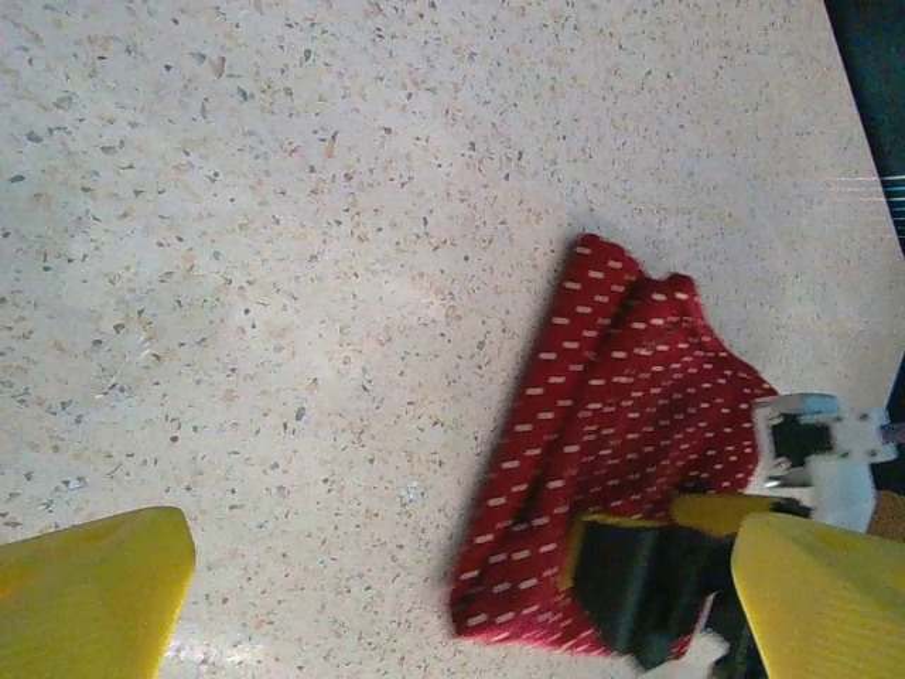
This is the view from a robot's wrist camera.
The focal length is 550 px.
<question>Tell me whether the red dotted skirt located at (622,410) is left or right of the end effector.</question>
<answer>The red dotted skirt located at (622,410)? right.</answer>
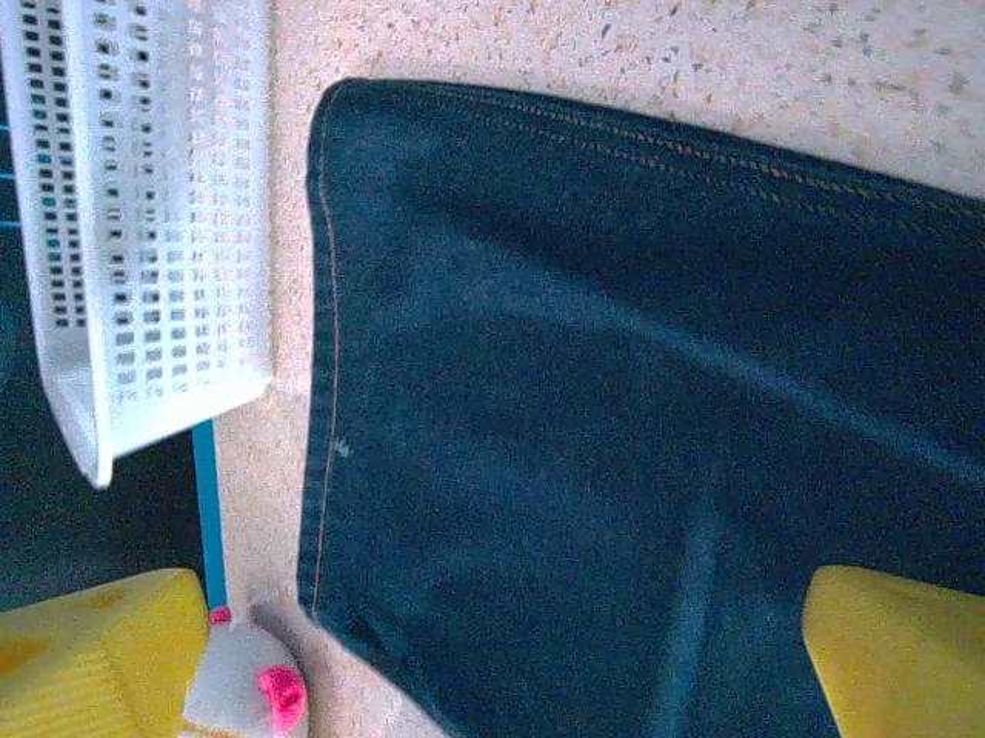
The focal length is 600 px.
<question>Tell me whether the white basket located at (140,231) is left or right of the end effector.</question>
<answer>The white basket located at (140,231)? left.</answer>
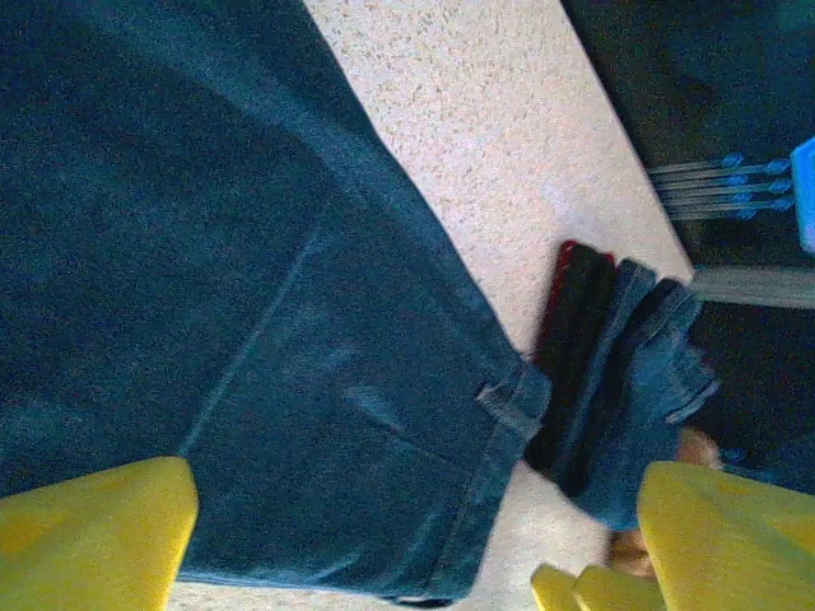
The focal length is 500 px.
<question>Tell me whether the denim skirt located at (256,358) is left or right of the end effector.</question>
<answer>The denim skirt located at (256,358)? left.</answer>
